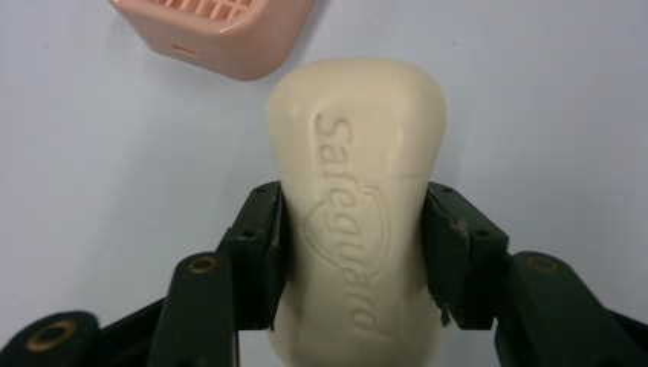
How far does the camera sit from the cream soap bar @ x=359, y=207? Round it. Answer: approx. 8 cm
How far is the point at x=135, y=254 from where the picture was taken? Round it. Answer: approx. 15 cm
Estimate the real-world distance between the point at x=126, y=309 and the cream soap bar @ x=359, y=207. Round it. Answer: approx. 13 cm
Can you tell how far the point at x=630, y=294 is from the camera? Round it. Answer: approx. 12 cm
